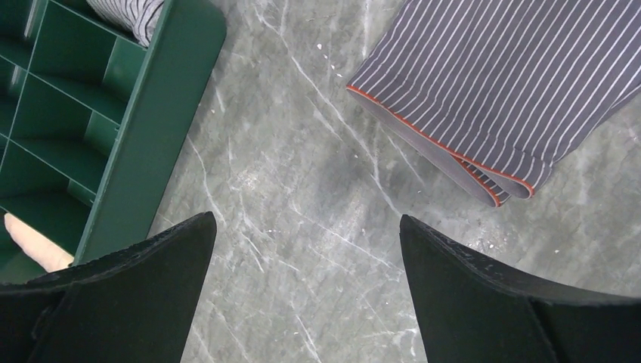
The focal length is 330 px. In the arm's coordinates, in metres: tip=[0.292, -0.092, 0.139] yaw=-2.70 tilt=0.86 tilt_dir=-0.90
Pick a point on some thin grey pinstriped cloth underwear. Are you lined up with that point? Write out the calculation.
Thin grey pinstriped cloth underwear: pixel (493, 79)
Where the gripper would land, going straight down: (352, 197)
Offset right in the picture ~ 0.104 m
Offset up in the picture ~ 0.091 m
Picture right, in the arm's axes = (cos(yaw), sin(yaw)) = (cos(-2.70), sin(-2.70)) = (-0.904, -0.427)
Picture up, in the arm's axes = (-sin(yaw), cos(yaw)) = (0.427, -0.904)
Move = offset right * picture right + offset up * picture up = 0.104 * (-0.904, -0.427) + 0.091 * (0.427, -0.904) = (-0.055, -0.127) m
Goal = tip + move = (0.292, -0.092) + (-0.055, -0.127) = (0.237, -0.219) m
Length of the move = sqrt((-0.055)**2 + (-0.127)**2) = 0.138 m
Lined up (within 0.02 m)? 0.138 >= 0.02, so no
